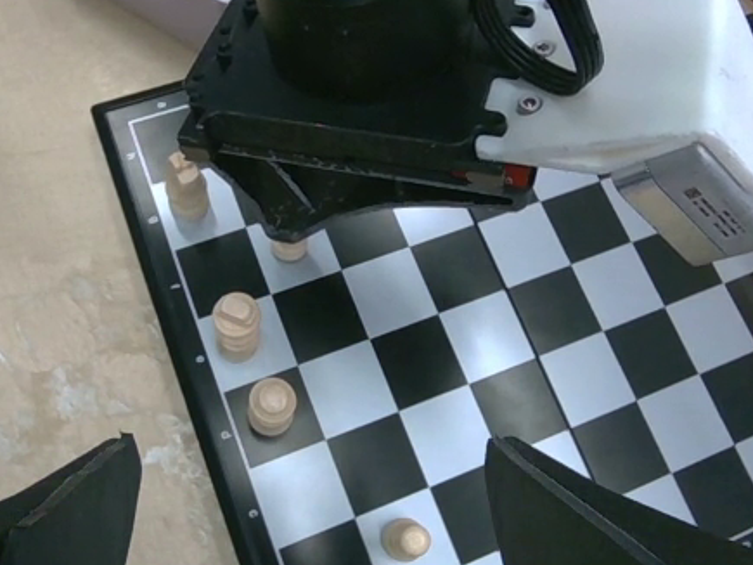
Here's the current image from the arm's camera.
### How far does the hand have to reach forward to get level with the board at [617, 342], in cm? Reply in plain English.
13.0 centimeters in the pointing direction.

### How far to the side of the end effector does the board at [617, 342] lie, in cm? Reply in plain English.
Something like 12.9 centimeters right.

